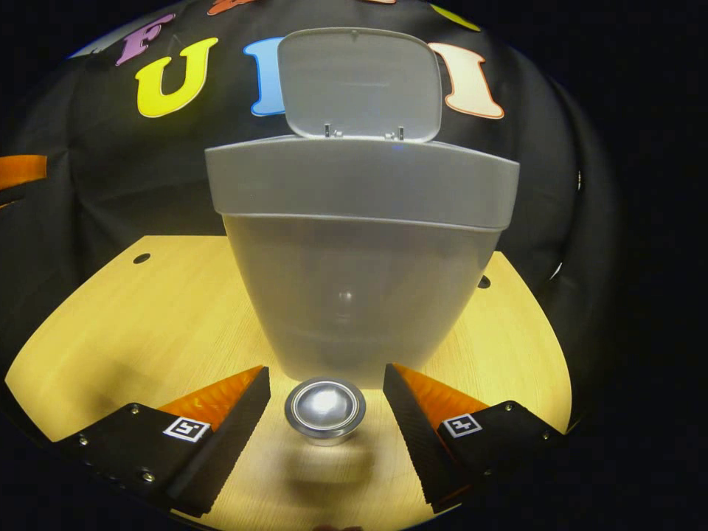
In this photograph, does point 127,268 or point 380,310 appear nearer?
point 380,310

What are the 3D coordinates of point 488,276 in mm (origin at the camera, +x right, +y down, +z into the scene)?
(330, 27, 513)

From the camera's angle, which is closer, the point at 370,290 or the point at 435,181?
the point at 435,181

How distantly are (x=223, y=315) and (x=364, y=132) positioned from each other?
13.73 inches

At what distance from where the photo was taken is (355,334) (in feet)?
0.575

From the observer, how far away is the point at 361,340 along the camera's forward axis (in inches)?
7.10

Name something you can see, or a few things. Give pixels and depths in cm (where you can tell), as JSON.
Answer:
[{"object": "open bin", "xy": [362, 243], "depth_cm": 12.4}, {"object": "desktop", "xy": [155, 324], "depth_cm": 26.7}, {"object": "garbage bin", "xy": [362, 295], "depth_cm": 14.8}, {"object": "black-and-white square marker", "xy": [462, 425], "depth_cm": 6.5}, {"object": "pop can", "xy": [325, 409]}]

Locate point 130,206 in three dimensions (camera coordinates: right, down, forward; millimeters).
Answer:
(-670, -218, 457)

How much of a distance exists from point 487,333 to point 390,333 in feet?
0.916

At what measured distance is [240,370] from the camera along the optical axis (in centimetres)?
24.3

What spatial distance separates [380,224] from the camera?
11.7 cm

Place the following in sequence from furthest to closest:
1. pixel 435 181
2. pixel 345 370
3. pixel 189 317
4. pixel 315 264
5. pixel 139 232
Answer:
1. pixel 139 232
2. pixel 189 317
3. pixel 345 370
4. pixel 315 264
5. pixel 435 181

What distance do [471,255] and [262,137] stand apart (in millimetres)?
546

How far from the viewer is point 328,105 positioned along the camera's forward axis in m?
0.213

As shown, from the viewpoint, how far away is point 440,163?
0.314 feet

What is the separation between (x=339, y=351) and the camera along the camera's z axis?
193 millimetres

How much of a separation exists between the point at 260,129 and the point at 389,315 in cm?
54.7

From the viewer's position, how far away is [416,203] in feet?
0.357
